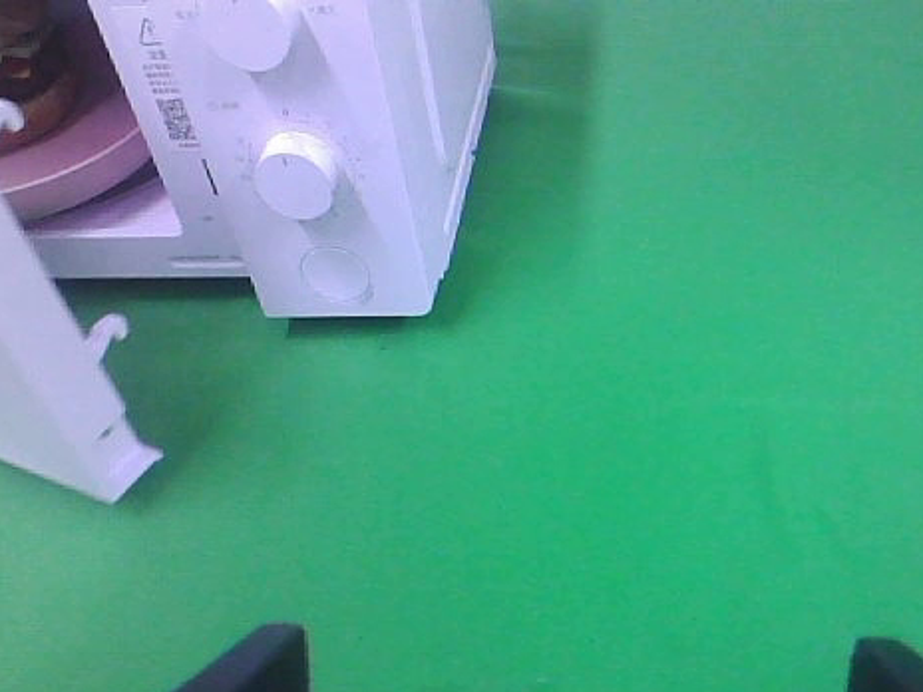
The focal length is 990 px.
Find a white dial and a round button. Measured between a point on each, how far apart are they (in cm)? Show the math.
White dial: at (295, 177), depth ≈ 45.0 cm
Round button: at (335, 273), depth ≈ 50.6 cm
Offset across the image ≈ 3.3 cm
Depth offset = 50.6 - 45.0 = 5.6 cm
Distance = √(offset across the image² + depth offset²) = √(3.3² + 5.6²) = 6.5 cm
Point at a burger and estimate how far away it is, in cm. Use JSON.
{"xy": [8, 54], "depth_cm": 54.1}
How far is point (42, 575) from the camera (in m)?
0.45
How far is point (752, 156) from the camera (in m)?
0.63
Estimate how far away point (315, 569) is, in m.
0.44
